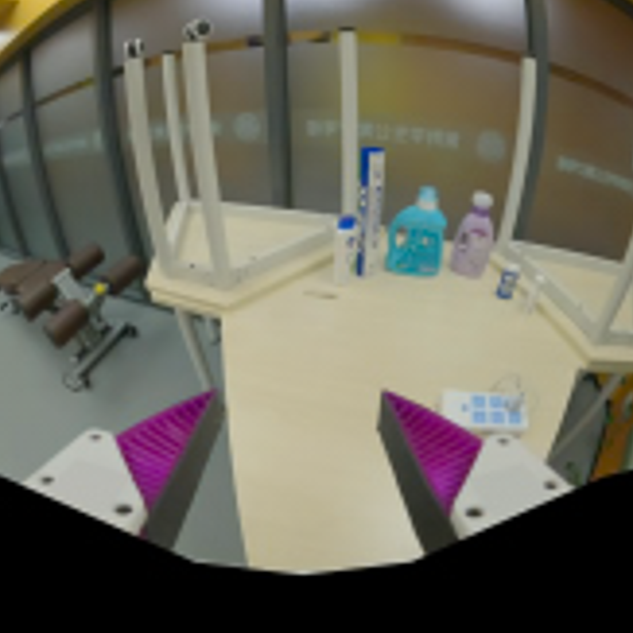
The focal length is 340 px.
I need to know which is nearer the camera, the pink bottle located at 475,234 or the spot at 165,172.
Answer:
pink bottle located at 475,234
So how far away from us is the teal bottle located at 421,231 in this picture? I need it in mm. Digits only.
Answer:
960
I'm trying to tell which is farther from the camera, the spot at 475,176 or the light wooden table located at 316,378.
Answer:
spot at 475,176
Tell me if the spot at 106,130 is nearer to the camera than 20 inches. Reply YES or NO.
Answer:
NO.
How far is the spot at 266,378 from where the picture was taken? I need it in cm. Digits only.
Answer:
74.6
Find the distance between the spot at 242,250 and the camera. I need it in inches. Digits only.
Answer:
44.5
